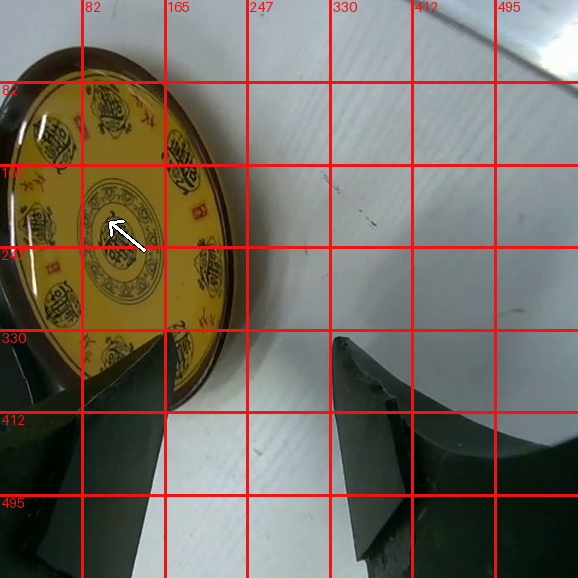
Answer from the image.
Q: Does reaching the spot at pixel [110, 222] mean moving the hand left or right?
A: Left.
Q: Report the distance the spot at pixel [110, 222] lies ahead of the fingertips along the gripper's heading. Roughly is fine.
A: 7 centimetres.
